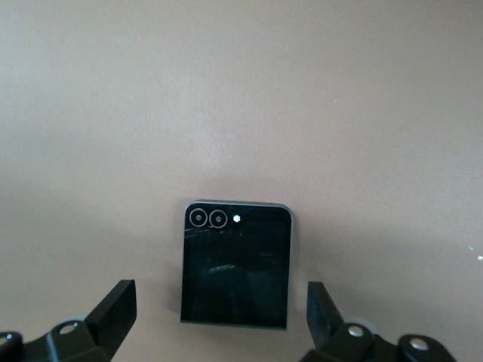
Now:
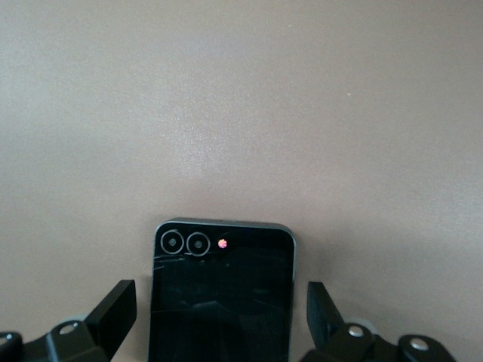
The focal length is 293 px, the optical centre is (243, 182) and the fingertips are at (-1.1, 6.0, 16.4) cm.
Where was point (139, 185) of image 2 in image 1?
[169, 174]
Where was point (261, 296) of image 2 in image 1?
[266, 258]
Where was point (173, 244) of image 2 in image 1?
[199, 219]
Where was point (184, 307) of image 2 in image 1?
[208, 268]
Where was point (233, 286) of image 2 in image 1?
[246, 252]
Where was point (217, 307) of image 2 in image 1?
[232, 268]
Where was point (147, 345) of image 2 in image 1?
[180, 300]
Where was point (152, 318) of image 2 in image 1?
[184, 278]
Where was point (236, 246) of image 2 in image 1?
[247, 220]
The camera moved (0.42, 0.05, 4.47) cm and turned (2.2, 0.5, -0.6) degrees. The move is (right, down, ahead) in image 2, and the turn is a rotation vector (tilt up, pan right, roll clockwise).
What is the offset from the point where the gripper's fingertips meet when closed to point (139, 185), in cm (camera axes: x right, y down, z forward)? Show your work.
Match in image 1: (169, 174)
Lens distortion: small
Without the rotation = (169, 174) rotated by (-2.2, -0.5, 0.6) degrees = (166, 184)
Shift in x = 166 − 139 = 27 px
Pixels from centre = 166 − 243 = -77 px
Depth = (focal length × move right − pixels from centre × move ahead) / shift = (293 × 0.42 − (-77) × 4.47) / 27 = (123.06 − (-344.19)) / 27 = 467.25 / 27 = 17.3 cm
Right of the camera = (x − centre x) × depth / focal length = (139 − 243) × 17.3 / 293 = -6.1 cm
Down from the camera = (y − centre y) × depth / focal length = (185 − 182) × 17.3 / 293 = 0.2 cm
From the fingertips = (right, down, depth) − fingertips = (-6.1, 0.2, 17.3) − (-1.1, 6.0, 16.4) = (-5.0, -5.8, 0.9) cm
Would closing now pinch that exact spot? no
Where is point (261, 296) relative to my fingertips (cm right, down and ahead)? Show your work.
Match in image 1: (266, 258)
Lens distortion: small
Without the rotation = (266, 258) rotated by (-2.2, -0.5, 0.6) degrees = (263, 270)
Shift in y = 270 − 296 = -26 px
Pixels from centre = 270 − 182 = 88 px
Depth = (focal length × move down − pixels from centre × move ahead) / shift = (293 × 0.05 − 88 × 4.47) / (-26) = (14.65 − 393.36) / (-26) = -378.71 / (-26) = 14.6 cm
Right of the camera = (x − centre x) × depth / focal length = (261 − 243) × 14.6 / 293 = 0.9 cm
Down from the camera = (y − centre y) × depth / focal length = (296 − 182) × 14.6 / 293 = 5.7 cm
From the fingertips = (right, down, depth) − fingertips = (0.9, 5.7, 14.6) − (-1.1, 6.0, 16.4) = (2.0, -0.3, -1.8) cm
Would closing now pinch that exact spot? yes
